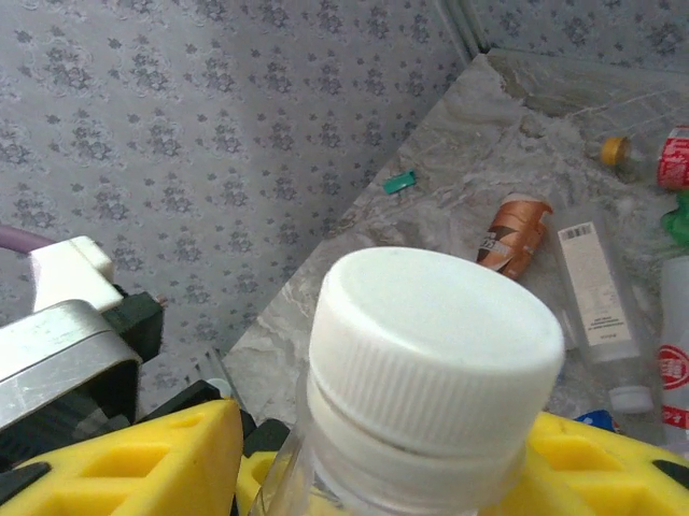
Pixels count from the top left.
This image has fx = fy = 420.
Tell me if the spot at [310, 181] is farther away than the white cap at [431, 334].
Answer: Yes
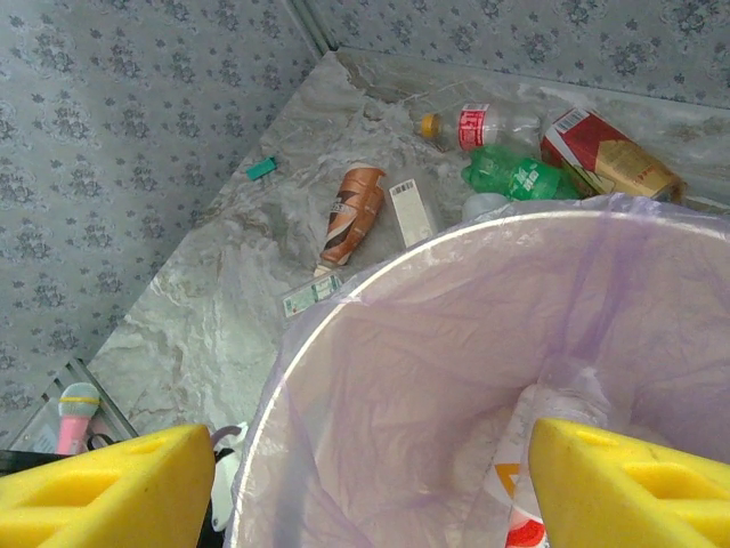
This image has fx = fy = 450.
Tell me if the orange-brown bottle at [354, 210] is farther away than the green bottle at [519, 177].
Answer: Yes
